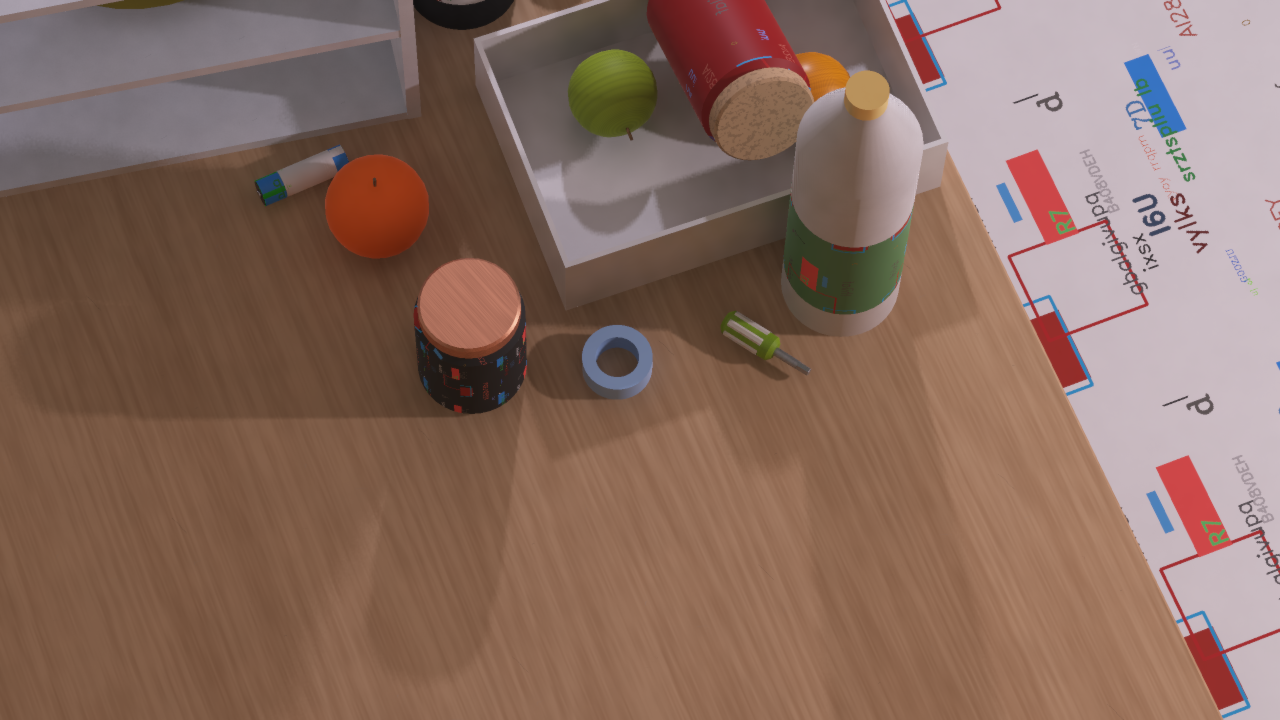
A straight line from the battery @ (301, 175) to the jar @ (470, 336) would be 0.24 meters long.
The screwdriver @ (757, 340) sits 3.01 meters from the camera.
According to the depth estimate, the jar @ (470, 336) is 2.91 meters from the camera.
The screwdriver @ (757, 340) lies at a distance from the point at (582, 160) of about 0.20 meters.
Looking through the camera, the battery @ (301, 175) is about 3.06 meters away.
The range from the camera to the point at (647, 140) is 3.10 meters.
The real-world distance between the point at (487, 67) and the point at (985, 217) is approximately 0.85 meters.
